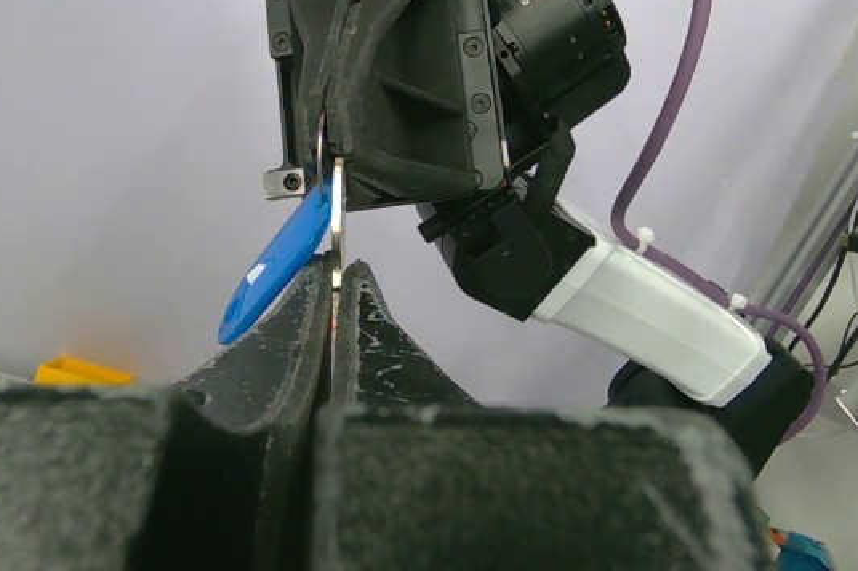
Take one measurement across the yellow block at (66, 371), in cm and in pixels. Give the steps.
Real size ≈ 9.0 cm
Opposite edges: (37, 371), (116, 371)
Size in pixels = 116 - 37 = 79 px
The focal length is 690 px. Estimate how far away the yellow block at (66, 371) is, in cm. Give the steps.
Depth = focal length · real size / size in pixels = 690 · 9.0 / 79 = 78.6 cm
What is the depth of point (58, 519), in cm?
3.1
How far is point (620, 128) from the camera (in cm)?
71.1
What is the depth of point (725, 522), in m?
0.031
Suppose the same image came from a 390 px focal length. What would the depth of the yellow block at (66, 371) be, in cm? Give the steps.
Depth = focal length · real size / size in pixels = 390 · 9.0 / 79 = 44.4 cm
